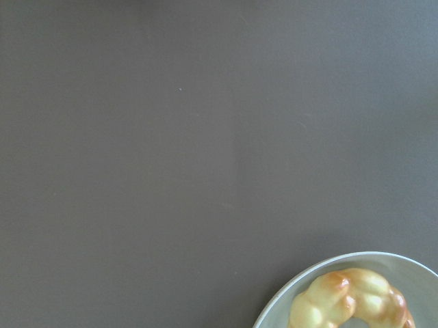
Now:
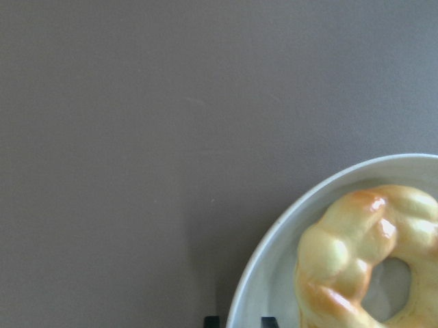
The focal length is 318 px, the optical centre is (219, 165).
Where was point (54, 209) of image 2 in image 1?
[136, 275]
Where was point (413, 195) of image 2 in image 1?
[369, 278]
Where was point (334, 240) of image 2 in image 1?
[313, 308]
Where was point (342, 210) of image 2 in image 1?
[321, 286]
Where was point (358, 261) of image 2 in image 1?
[328, 323]
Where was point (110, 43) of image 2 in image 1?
[174, 167]
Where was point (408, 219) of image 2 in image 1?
[364, 295]
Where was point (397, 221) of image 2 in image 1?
[356, 296]
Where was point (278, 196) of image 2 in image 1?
[280, 269]
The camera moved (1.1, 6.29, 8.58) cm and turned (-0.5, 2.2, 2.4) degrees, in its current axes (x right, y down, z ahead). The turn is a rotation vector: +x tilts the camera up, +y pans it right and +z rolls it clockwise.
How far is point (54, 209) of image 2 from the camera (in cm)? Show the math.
Same point in image 1: (136, 275)
Lens distortion: small
Corrected for the turn = (136, 275) rotated by (0.5, -2.2, -2.4) degrees = (128, 277)
Shift in x = 128 - 54 = 74 px
Pixels from centre = 128 - 219 = -91 px
Depth = (focal length * move right - pixels from centre * move ahead) / shift = (318 * 1.1 - (-91) * 8.58) / 74 = (349.8 - (-780.78)) / 74 = 1130.58 / 74 = 15.3 cm
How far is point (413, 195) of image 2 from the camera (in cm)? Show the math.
Same point in image 1: (369, 278)
Lens distortion: small
Corrected for the turn = (369, 278) rotated by (0.5, -2.2, -2.4) degrees = (358, 267)
Shift in y = 267 - 195 = 72 px
Pixels from centre = 267 - 165 = 102 px
Depth = (focal length * move down - pixels from centre * move ahead) / shift = (318 * 6.29 - 102 * 8.58) / 72 = (2000.22 - 875.16) / 72 = 1125.06 / 72 = 15.6 cm
